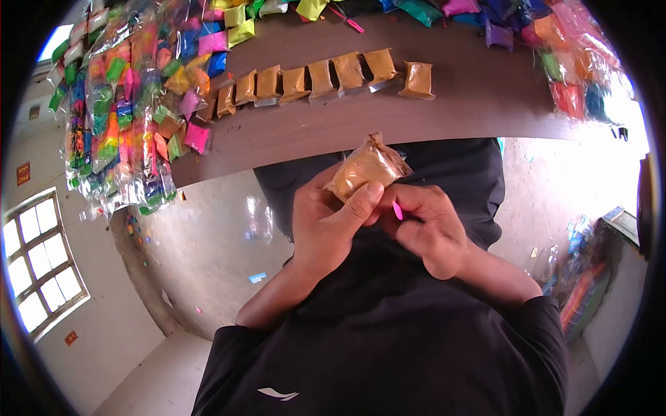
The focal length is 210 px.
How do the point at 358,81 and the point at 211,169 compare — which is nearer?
the point at 358,81

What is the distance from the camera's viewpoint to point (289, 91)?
0.928ft

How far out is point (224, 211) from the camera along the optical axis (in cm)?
123.5

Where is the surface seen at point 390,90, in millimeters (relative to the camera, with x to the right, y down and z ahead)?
(90, -171, 269)

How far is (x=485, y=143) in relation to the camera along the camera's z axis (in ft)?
1.074

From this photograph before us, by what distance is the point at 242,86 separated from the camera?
0.970 feet

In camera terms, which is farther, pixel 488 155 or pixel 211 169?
pixel 211 169

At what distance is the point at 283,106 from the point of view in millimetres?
316

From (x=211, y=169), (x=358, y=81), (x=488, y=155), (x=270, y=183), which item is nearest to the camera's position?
(x=358, y=81)

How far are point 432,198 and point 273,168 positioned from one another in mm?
357

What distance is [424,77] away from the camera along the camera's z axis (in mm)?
234

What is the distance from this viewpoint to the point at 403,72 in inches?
10.07

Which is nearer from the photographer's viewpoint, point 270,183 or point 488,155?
point 488,155

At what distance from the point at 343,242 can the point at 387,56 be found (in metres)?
0.256

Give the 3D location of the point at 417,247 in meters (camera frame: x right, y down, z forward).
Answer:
(0.071, 0.032, 0.158)

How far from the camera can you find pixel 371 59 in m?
0.241

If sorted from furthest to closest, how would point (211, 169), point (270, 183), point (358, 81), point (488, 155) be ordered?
1. point (270, 183)
2. point (211, 169)
3. point (488, 155)
4. point (358, 81)

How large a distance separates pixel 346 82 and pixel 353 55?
4.6cm

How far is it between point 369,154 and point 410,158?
276mm

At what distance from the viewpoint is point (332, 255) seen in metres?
0.197

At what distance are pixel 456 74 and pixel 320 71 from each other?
8.33 inches

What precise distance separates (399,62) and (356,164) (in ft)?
0.692

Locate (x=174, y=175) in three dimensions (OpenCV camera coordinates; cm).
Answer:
(-38.7, -8.0, 43.0)
